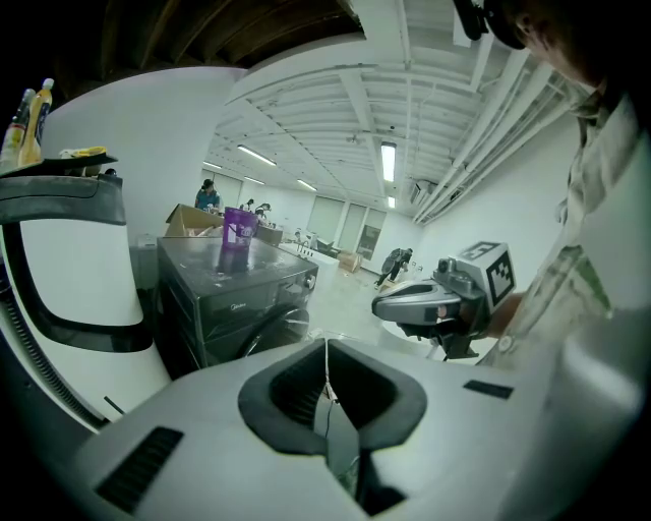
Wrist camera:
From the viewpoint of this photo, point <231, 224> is 24.9 in away.
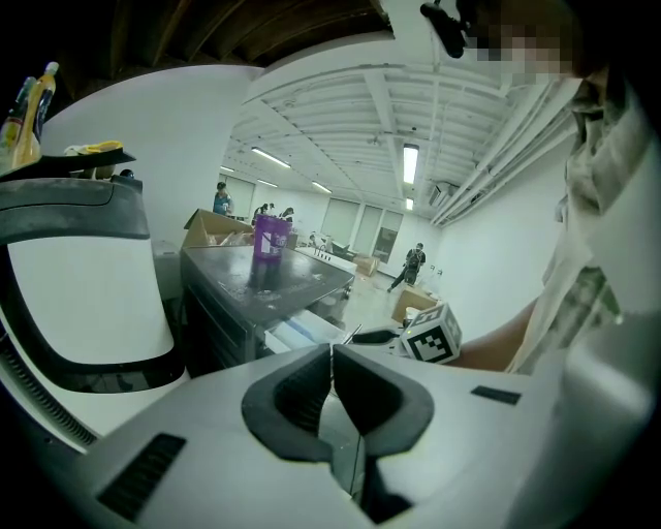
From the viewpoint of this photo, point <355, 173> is 155.5 in away.
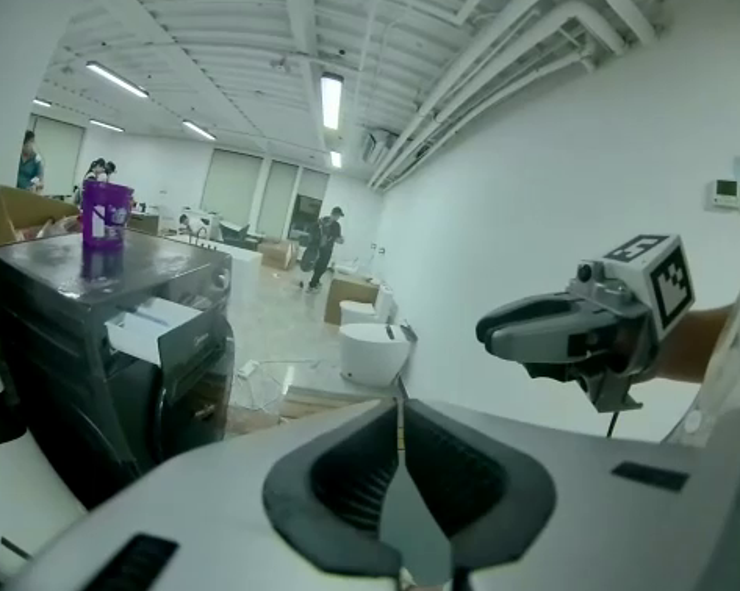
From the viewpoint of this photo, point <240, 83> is 97.3 in away.
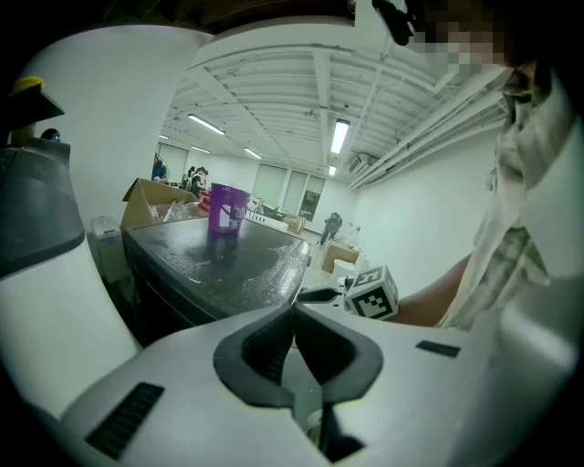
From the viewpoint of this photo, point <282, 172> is 195.6 in away.
